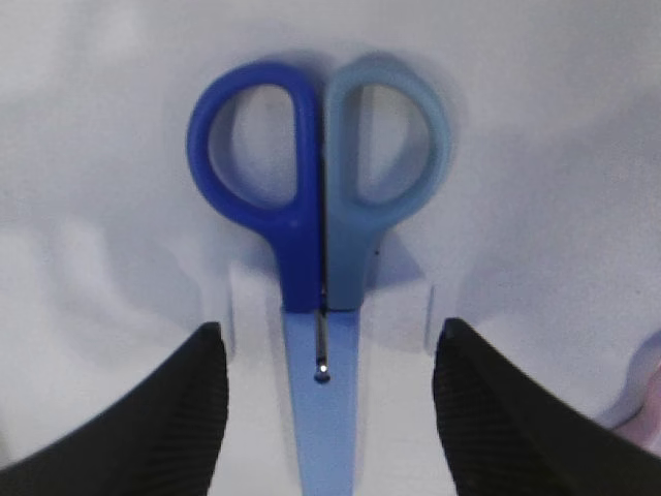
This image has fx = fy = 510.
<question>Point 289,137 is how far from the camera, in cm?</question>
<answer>about 10.5 cm</answer>
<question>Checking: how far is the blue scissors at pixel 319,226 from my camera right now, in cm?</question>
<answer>about 10.8 cm</answer>
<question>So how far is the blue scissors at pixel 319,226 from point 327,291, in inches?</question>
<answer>about 0.6 in</answer>
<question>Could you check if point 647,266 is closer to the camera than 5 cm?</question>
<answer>no</answer>
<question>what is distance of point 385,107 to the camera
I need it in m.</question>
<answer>about 0.103 m</answer>
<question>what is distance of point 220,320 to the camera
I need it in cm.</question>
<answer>about 12.5 cm</answer>
